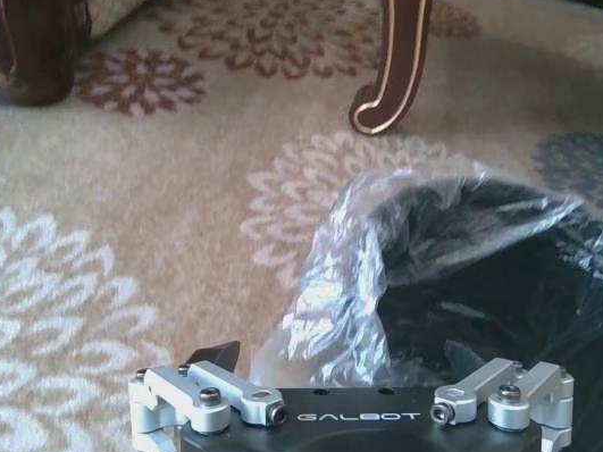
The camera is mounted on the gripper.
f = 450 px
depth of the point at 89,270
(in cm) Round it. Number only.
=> 51
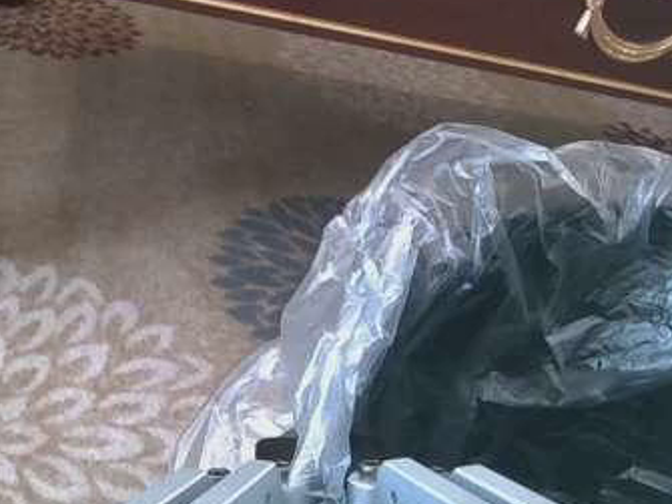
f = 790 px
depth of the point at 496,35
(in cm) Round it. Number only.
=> 70
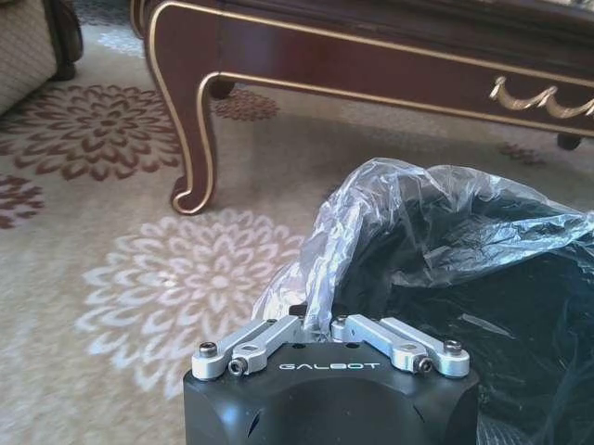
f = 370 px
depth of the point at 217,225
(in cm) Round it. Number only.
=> 79
